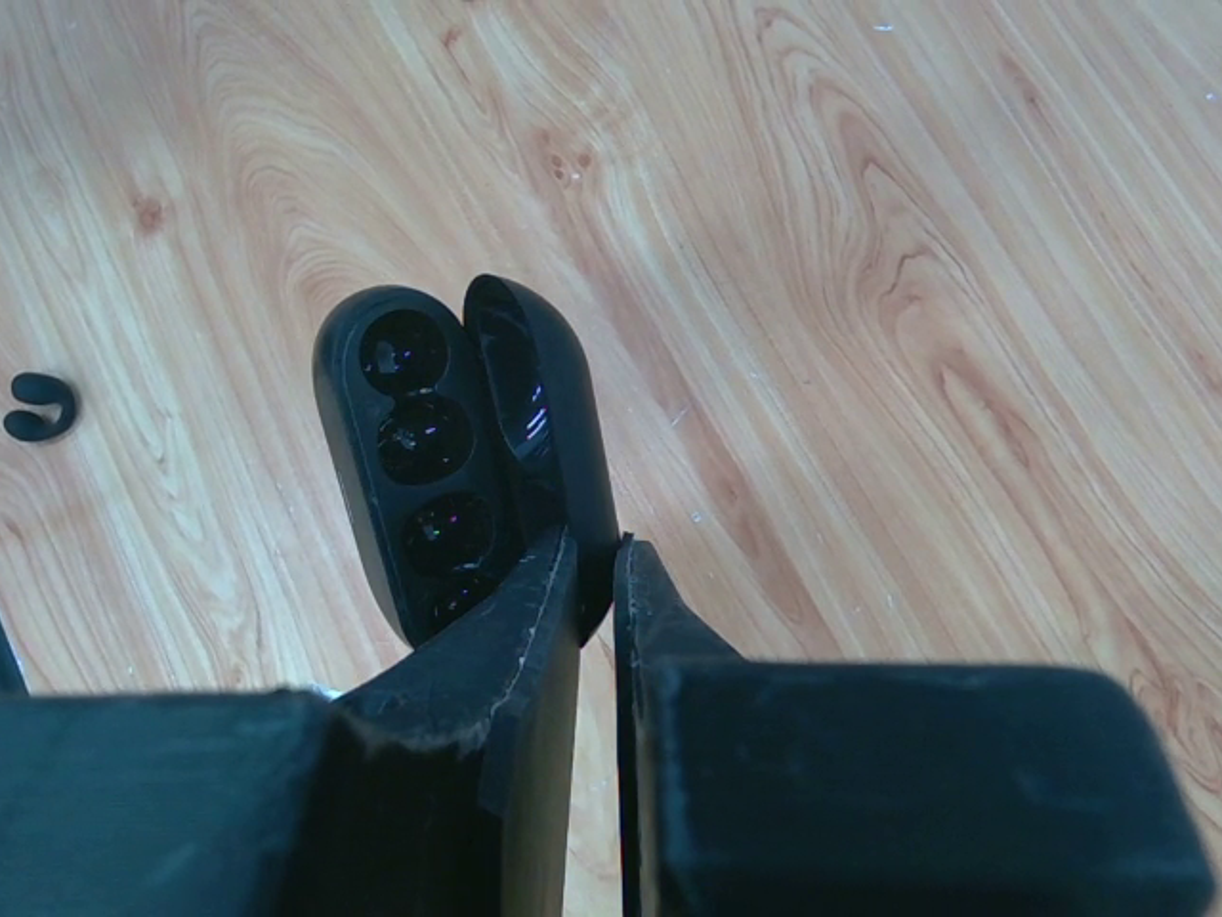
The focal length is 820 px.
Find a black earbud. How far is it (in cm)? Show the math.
Location: (41, 390)
Opposite edges: (35, 442), (49, 376)
Size in pixels = sqrt((49 - 35)^2 + (442 - 376)^2) = 67 px
True size ≈ 2.6 cm
Distance = focal length * true size / size in pixels = 820 * 2.6 / 67 = 31.8 cm
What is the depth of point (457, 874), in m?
0.060
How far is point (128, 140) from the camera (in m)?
0.333
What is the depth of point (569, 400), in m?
0.131
